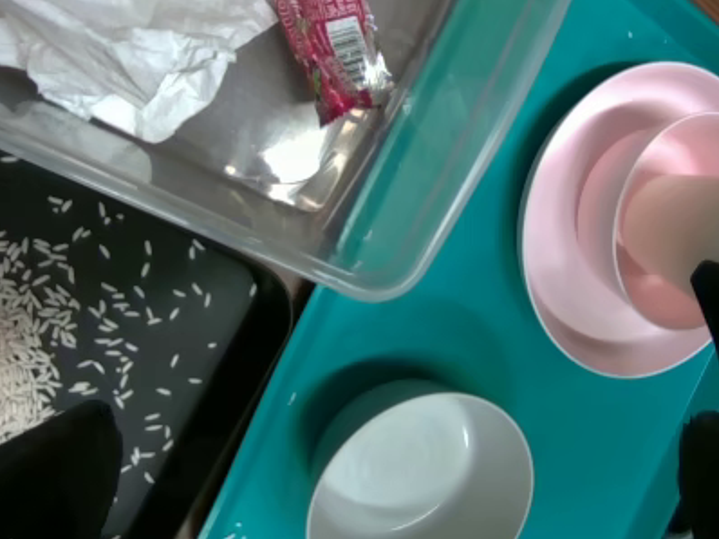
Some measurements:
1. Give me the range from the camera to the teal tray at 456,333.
approximately 13.0 inches
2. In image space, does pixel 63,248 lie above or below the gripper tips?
above
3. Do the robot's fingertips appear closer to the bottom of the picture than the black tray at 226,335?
yes
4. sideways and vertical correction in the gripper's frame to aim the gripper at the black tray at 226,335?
left by 3.3 inches, down by 3.9 inches
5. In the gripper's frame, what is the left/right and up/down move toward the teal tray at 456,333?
right by 1.2 inches, down by 5.0 inches
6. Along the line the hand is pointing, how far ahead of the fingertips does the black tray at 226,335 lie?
approximately 6.2 inches
